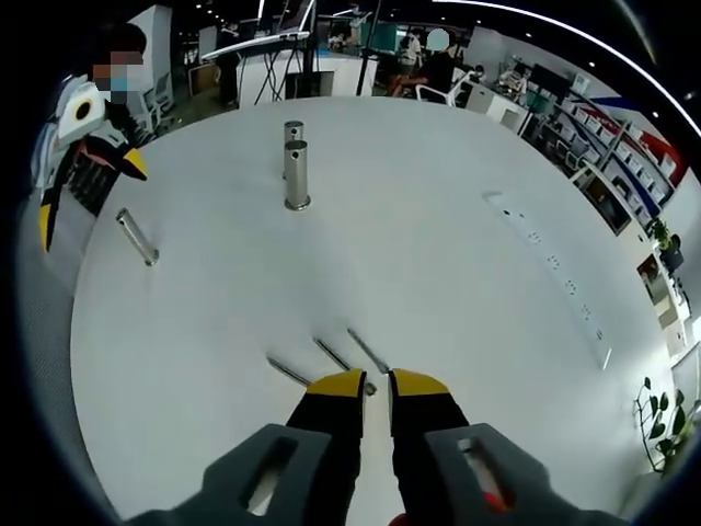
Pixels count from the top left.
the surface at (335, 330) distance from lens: 151 millimetres.
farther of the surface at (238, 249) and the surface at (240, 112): The surface at (240, 112).
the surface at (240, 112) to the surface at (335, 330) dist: 495 millimetres.
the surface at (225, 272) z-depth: 160 millimetres.
